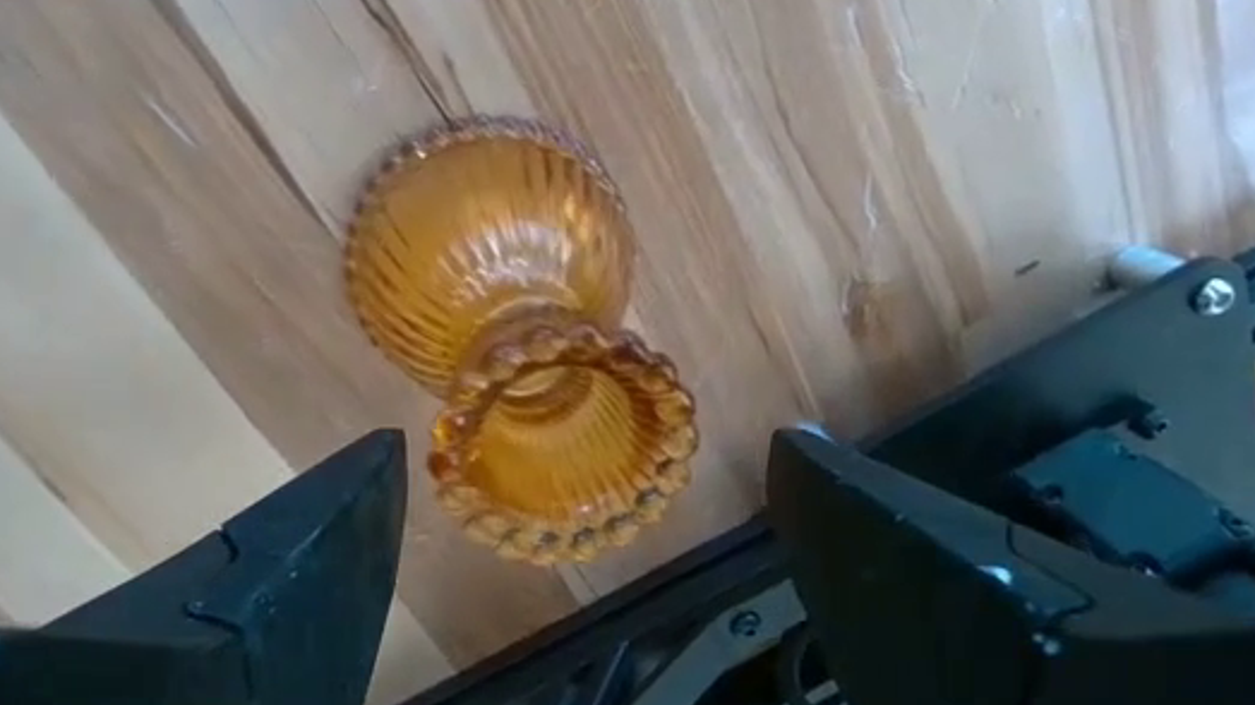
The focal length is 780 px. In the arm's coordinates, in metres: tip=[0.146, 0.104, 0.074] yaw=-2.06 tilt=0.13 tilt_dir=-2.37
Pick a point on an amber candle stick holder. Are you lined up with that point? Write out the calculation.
Amber candle stick holder: at (490, 260)
Going straight down, the gripper lands at: (584, 404)
Offset right in the image ~ -0.012 m
Offset up in the image ~ 0.013 m
Image right, in the arm's axes = (cos(yaw), sin(yaw)) = (cos(-2.06), sin(-2.06)) = (-0.470, -0.883)
Image up, in the arm's axes = (-sin(yaw), cos(yaw)) = (0.883, -0.470)
Move = offset right * image right + offset up * image up = -0.012 * (-0.470, -0.883) + 0.013 * (0.883, -0.470) = (0.017, 0.004) m
Target = tip + move = (0.146, 0.104) + (0.017, 0.004) = (0.163, 0.108) m
Distance to move = sqrt(0.017**2 + 0.004**2) = 0.017 m
Lined up (within 0.02 m)? 0.017 < 0.02, so yes
